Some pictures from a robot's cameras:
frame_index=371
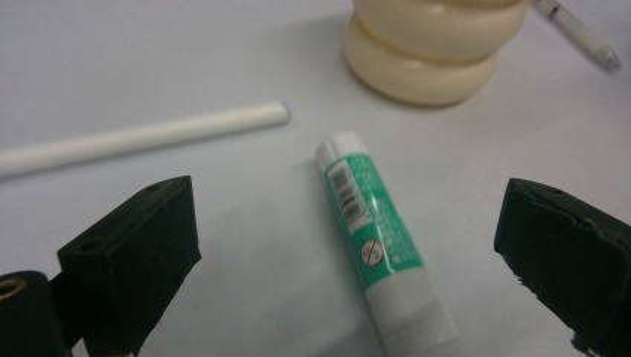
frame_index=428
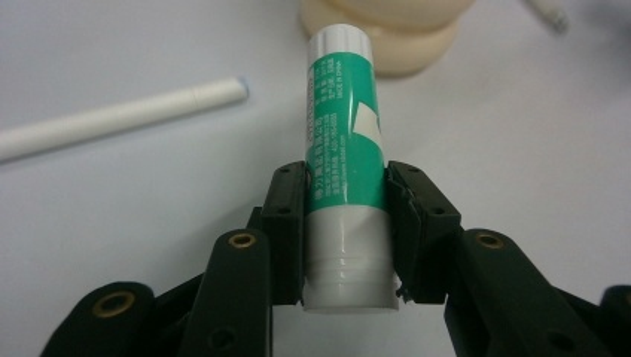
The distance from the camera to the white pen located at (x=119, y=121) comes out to 0.159 meters.
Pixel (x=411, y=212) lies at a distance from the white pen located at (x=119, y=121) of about 0.149 meters.
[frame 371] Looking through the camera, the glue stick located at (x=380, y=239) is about 0.126 meters away.
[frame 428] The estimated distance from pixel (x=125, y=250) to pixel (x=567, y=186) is 0.231 meters.
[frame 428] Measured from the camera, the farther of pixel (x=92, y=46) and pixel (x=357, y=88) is pixel (x=92, y=46).
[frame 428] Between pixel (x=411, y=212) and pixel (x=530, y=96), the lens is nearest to pixel (x=411, y=212).
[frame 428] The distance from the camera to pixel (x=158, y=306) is 0.063 meters.
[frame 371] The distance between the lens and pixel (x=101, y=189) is 0.155 meters.
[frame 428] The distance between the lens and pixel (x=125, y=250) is 0.130 meters.
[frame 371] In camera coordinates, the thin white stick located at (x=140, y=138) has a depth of 0.176 meters.
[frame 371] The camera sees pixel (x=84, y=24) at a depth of 0.237 meters.
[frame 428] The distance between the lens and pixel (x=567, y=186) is 0.185 meters.
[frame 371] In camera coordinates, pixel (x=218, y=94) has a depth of 0.203 meters.
